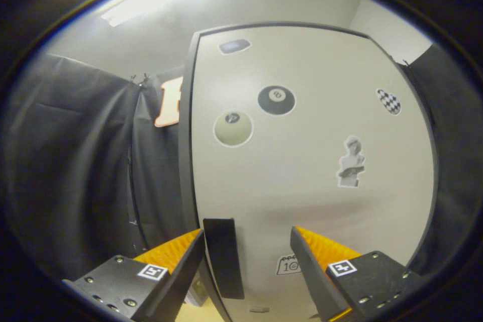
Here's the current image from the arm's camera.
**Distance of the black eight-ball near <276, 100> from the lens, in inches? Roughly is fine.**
around 6 in

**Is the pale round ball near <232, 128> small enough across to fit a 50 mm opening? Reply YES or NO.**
YES

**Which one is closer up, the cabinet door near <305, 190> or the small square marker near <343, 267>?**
the small square marker

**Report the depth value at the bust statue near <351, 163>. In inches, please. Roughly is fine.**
around 6 in

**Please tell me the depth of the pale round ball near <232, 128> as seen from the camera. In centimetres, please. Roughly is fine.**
around 15 cm

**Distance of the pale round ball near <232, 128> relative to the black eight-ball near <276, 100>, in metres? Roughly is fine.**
around 0.06 m

